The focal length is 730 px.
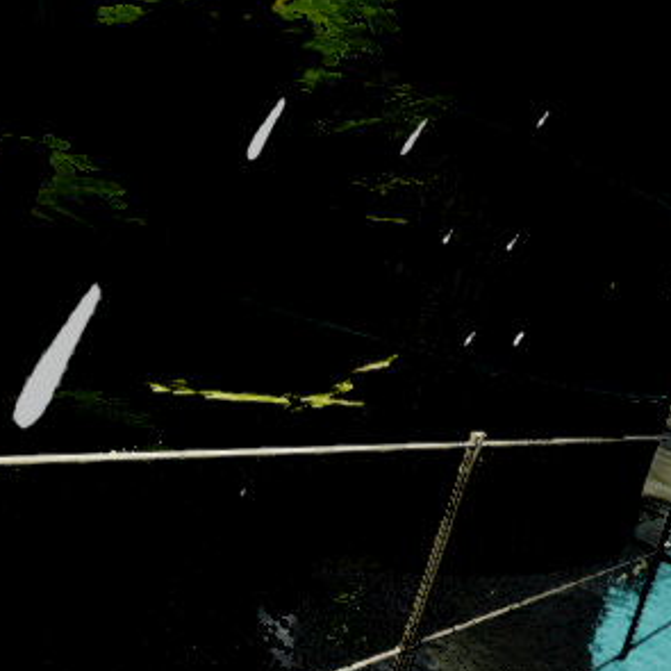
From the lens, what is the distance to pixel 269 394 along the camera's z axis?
15.9 feet

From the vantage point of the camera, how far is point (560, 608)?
1037 centimetres

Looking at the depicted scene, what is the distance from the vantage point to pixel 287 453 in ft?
13.5

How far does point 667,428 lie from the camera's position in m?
29.5

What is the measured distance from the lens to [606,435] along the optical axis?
11.5 meters

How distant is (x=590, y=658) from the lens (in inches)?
363
